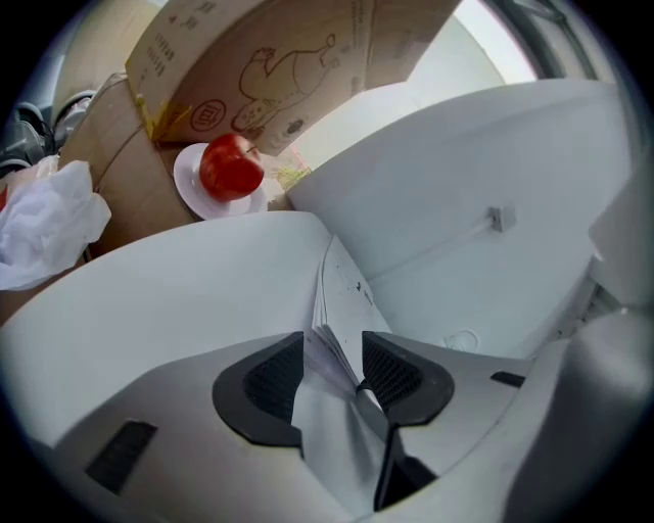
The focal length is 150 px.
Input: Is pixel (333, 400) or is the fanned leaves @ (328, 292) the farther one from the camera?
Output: the fanned leaves @ (328, 292)
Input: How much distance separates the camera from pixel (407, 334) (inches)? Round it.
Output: 22 in
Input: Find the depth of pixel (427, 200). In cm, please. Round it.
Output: 34 cm
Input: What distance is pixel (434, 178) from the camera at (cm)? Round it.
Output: 32 cm
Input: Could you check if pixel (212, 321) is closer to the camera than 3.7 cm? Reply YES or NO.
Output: NO
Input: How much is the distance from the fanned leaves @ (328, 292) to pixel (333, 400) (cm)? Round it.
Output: 11 cm
